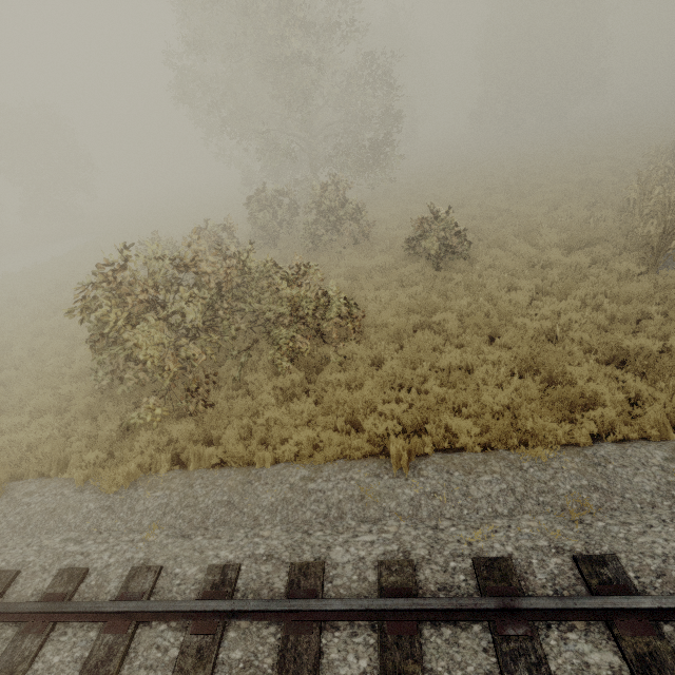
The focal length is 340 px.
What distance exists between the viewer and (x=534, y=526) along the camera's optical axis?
3967mm

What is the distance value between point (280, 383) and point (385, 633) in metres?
4.67

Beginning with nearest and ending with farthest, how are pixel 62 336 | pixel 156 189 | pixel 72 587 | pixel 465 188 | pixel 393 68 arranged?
pixel 72 587, pixel 62 336, pixel 465 188, pixel 393 68, pixel 156 189

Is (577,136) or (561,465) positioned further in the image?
(577,136)

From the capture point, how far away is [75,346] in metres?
10.9

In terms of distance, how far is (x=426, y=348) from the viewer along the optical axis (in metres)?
7.78

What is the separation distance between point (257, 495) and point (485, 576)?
10.3 feet

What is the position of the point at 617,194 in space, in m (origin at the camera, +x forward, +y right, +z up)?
(15.05, 12.49, 6.37)

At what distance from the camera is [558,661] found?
2979 mm

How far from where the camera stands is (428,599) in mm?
3318

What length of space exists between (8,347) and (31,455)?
27.1 ft

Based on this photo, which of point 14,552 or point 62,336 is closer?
point 14,552

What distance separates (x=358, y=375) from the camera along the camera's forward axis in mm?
6910

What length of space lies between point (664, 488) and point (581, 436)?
1.11 metres

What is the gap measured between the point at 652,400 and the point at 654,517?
93.6 inches

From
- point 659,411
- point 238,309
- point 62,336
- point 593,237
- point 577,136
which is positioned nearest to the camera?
point 659,411

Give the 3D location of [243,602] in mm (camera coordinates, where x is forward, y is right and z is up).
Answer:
(3562, -996, -2800)

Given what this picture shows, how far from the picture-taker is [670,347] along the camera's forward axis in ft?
20.7

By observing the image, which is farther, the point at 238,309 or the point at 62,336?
the point at 62,336

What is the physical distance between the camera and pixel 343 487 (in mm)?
4926

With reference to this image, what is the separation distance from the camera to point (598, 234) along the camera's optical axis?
11.1 meters

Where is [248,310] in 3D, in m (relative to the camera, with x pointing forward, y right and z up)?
(8.16, -2.16, 0.65)
